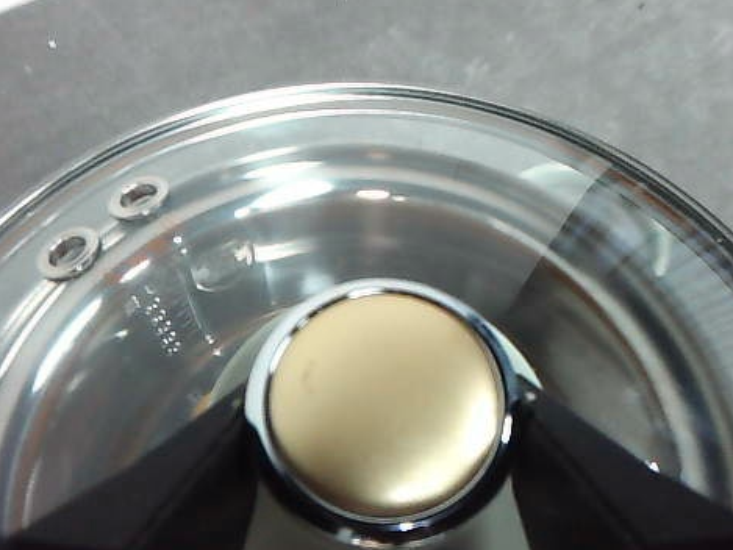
Please report the distance between the lens and the point at x=132, y=407. Use inches. Answer: 7.6in
Tell which is farther away: the point at x=577, y=327 or the point at x=725, y=472. Answer: the point at x=577, y=327
what is distance between the point at x=725, y=472 and the point at x=577, y=327
Use inches. Answer: 1.9in
Where along the depth axis is the point at x=489, y=350, counting from the camera in inches? Answer: 4.5in
At what distance from the camera does the point at x=543, y=125 appear in inches? Answer: 8.2in
Can you tell me whether the point at x=643, y=138 or the point at x=700, y=491 is closer to the camera? Answer: the point at x=700, y=491
